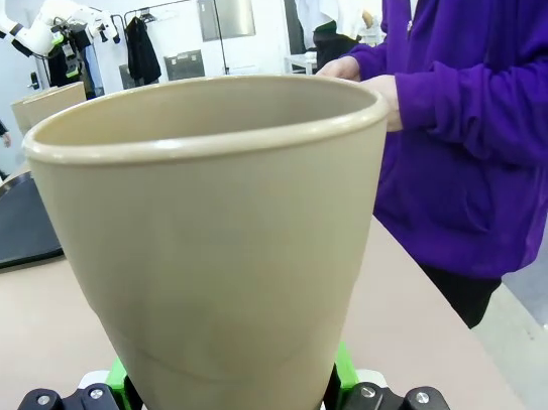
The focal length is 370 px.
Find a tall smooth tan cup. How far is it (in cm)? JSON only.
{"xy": [208, 202], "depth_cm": 5.6}
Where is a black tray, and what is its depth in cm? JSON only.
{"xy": [10, 233], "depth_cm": 43.4}
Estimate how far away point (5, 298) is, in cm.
32.0
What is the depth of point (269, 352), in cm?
7.7
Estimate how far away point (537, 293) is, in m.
1.306
